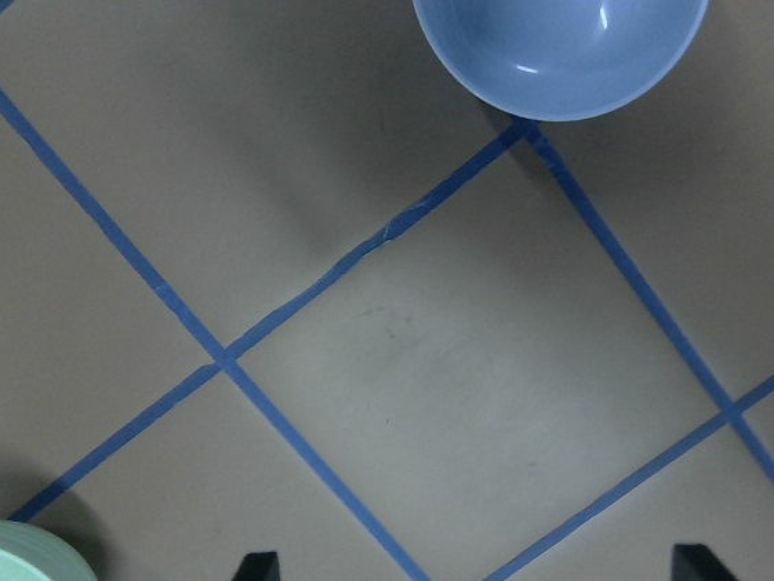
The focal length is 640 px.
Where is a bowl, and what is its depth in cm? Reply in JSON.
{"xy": [560, 61], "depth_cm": 37.1}
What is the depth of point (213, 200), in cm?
39.0
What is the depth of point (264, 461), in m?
0.423
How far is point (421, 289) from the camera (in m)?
0.406
